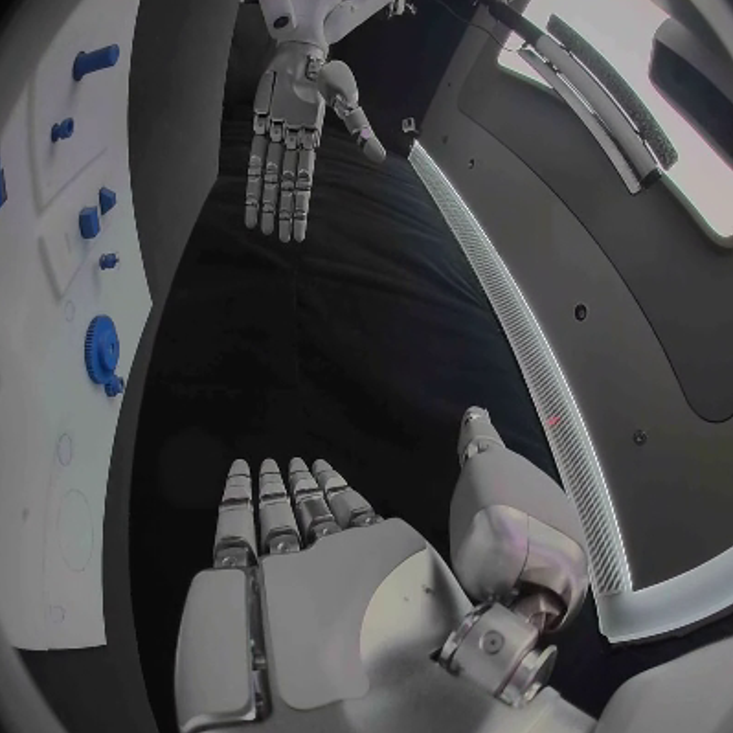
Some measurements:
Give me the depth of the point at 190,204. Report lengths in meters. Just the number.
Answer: 0.445
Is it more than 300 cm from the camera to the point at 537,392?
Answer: No
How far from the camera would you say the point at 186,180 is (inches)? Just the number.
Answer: 15.4
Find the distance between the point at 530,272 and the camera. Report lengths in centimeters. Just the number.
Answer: 128.3
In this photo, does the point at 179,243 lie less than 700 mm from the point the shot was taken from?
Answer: Yes
